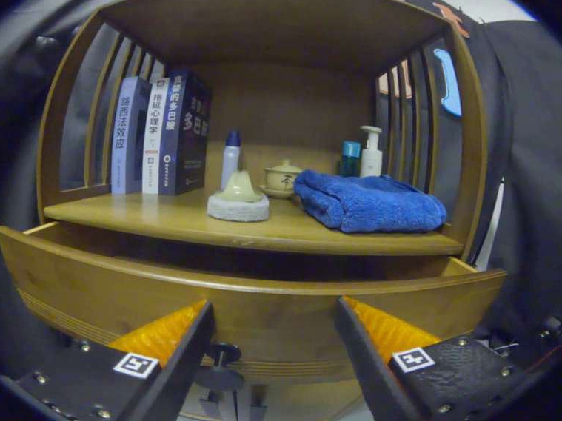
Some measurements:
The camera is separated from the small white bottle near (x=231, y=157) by 440 mm.
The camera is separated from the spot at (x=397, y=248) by 222 mm.
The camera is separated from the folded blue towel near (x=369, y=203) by 241 mm.
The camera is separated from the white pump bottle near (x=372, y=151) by 457 mm.
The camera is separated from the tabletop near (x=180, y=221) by 244 mm.
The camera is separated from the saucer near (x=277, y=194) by 444 mm.
